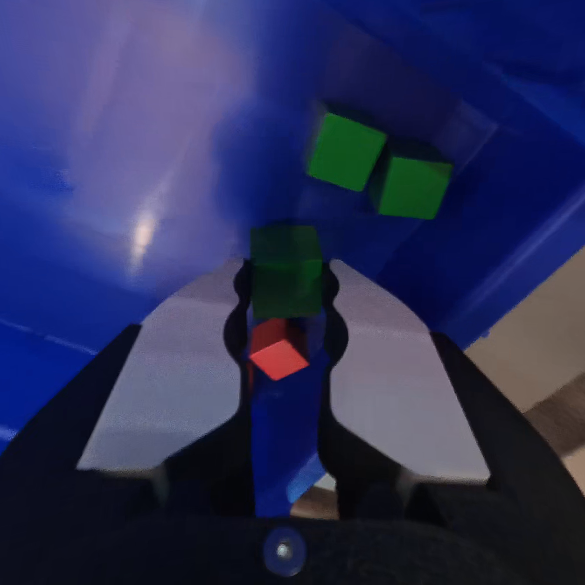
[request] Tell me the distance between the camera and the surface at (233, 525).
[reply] 52 mm.
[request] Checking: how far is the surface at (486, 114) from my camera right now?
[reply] 128 mm.
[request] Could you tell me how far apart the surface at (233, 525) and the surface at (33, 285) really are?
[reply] 167 mm.
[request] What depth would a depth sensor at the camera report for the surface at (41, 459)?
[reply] 63 mm.
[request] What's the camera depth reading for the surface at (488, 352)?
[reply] 203 mm.
